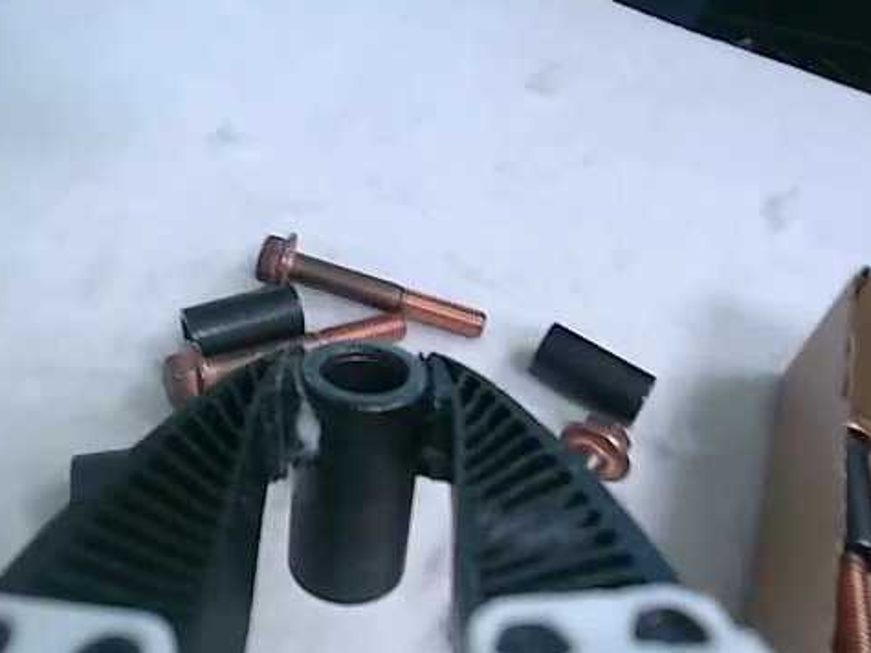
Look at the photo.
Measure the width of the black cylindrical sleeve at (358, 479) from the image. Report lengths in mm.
18 mm

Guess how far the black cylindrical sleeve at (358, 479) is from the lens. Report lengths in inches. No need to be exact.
5 in

